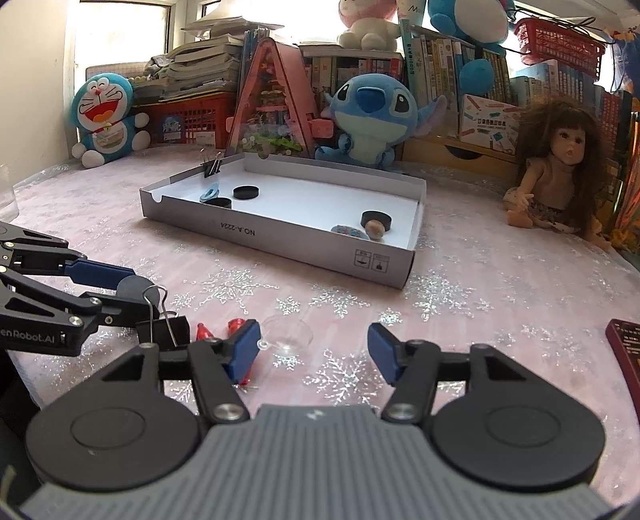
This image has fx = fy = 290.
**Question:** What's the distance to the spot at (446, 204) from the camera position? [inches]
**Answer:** I'd say 16.3 inches.

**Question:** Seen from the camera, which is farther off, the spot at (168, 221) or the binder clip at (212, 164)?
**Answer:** Looks like the binder clip at (212, 164).

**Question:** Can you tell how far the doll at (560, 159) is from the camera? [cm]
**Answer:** It's about 34.4 centimeters away.

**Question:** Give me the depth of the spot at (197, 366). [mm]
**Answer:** Its depth is about 74 millimeters.

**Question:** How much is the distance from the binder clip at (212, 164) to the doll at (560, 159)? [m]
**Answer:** Just about 0.553 meters.

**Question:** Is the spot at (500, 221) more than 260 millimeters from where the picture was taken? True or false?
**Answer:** true

